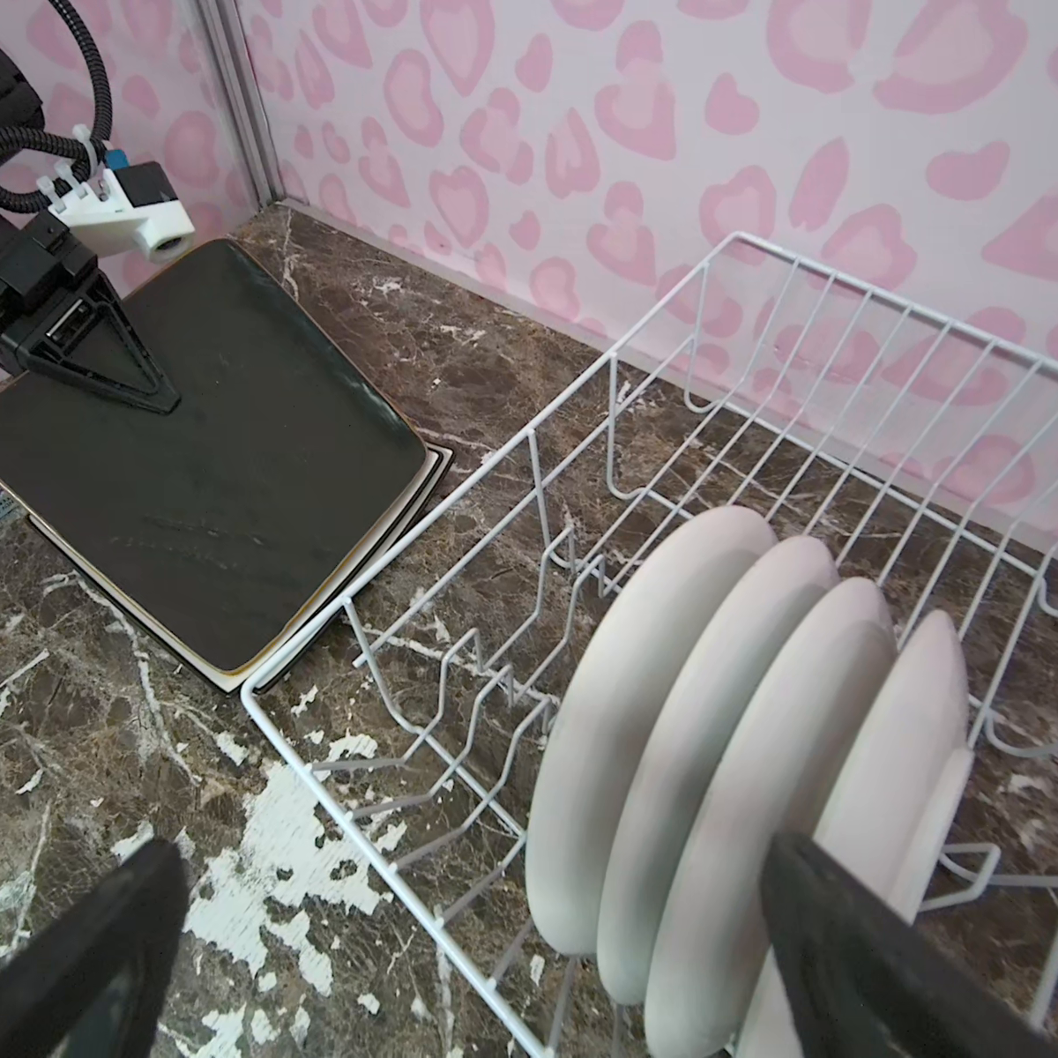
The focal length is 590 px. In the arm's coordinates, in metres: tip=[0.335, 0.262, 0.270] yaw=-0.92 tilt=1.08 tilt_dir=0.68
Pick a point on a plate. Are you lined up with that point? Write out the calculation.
Plate: pixel (695, 567)
Spot straight below the gripper: (488, 943)
Error right in the picture ≈ 0.078 m
Error up in the picture ≈ 0.096 m
Picture right, in the arm's axes = (cos(yaw), sin(yaw)) = (cos(-0.92), sin(-0.92)) = (0.606, -0.796)
Picture up, in the arm's axes = (-sin(yaw), cos(yaw)) = (0.796, 0.606)
Move = error right × picture right + error up × picture up = 0.078 × (0.606, -0.796) + 0.096 × (0.796, 0.606) = (0.124, -0.004) m
Goal = tip + move = (0.335, 0.262) + (0.124, -0.004) = (0.459, 0.258) m
Length of the move = √(0.124² + (-0.004)²) = 0.124 m
Lined up (within 0.02 m)? 0.124 ≥ 0.02, so no
